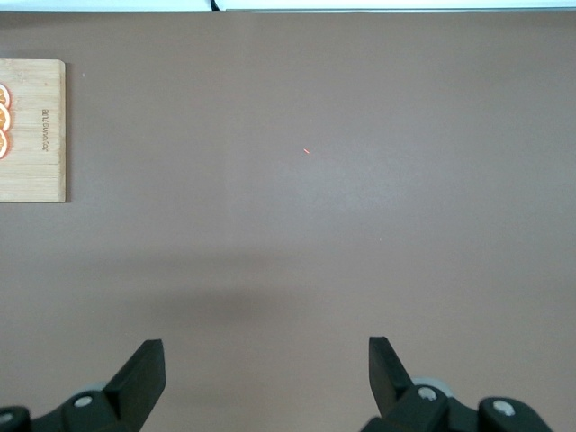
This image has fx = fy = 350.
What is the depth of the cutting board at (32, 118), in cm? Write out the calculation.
Physical span: about 23.7 cm
Edge pixels: (32, 59), (32, 202)
Span in pixels = 202 - 59 = 143 px
Distance = focal length * physical span / span in pixels = 350 * 23.7 / 143 = 58.0 cm
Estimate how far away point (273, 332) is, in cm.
59.3
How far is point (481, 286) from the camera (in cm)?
58.8
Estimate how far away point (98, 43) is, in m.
0.588
